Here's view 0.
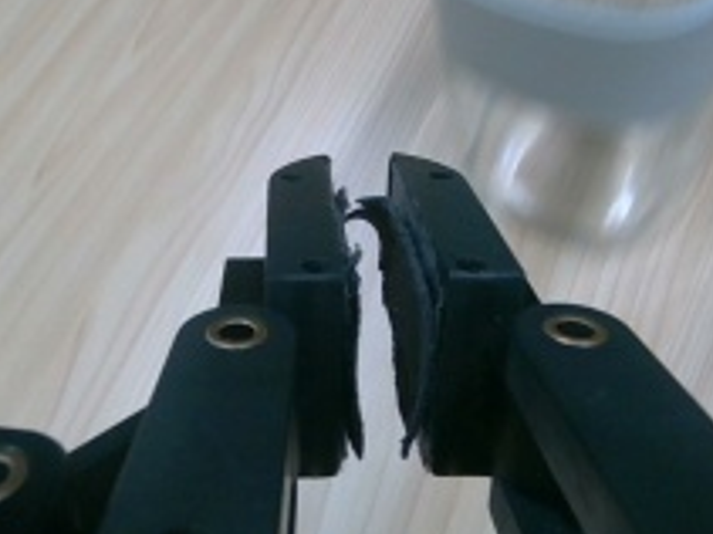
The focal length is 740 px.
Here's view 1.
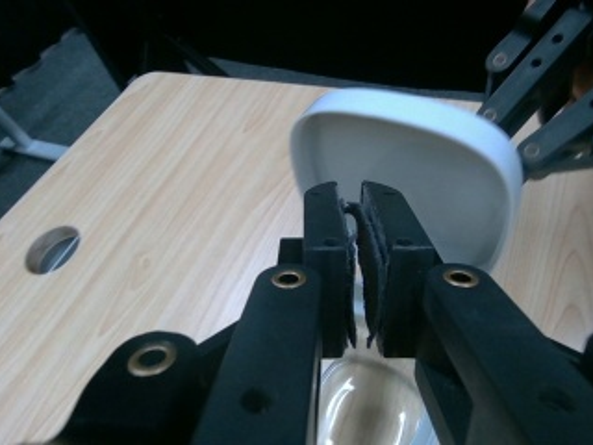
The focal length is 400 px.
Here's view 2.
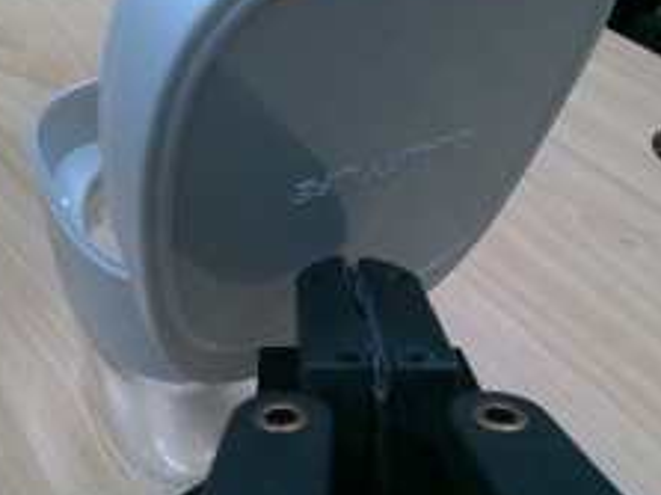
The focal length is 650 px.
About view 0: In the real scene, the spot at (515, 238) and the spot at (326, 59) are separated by 4.5 inches, point to point.
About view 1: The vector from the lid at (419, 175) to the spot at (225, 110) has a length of 12.7 inches.
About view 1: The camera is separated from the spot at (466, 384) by 2.3 inches.
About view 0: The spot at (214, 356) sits 2.9 inches from the camera.
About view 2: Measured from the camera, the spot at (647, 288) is 11.3 inches away.
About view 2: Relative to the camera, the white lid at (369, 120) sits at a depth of 3.4 inches.
